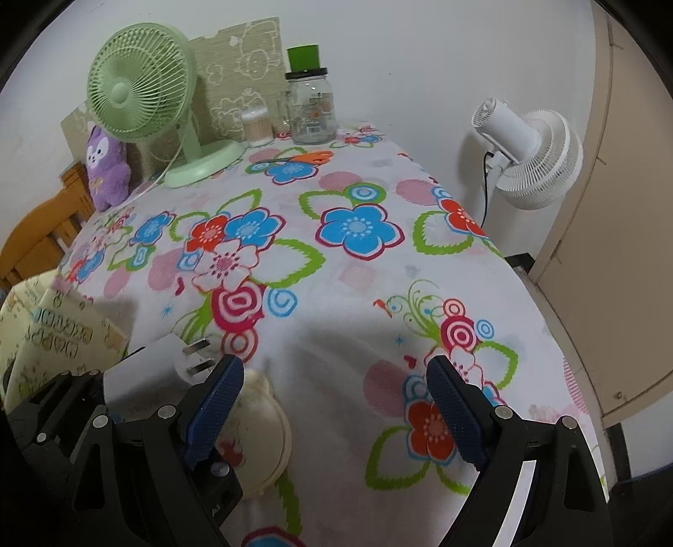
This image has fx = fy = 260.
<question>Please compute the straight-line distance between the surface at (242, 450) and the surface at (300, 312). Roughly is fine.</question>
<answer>Estimated: 102mm.</answer>
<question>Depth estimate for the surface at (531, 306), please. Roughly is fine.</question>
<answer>Its depth is about 164mm.</answer>
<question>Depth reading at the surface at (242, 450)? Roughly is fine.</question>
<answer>The depth is 117mm.</answer>
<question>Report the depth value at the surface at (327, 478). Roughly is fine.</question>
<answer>It's 112mm away.</answer>
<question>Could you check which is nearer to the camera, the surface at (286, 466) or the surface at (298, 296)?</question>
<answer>The surface at (286, 466) is in front.</answer>
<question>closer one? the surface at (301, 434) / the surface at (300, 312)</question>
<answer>Pretty sure it's the surface at (301, 434).</answer>
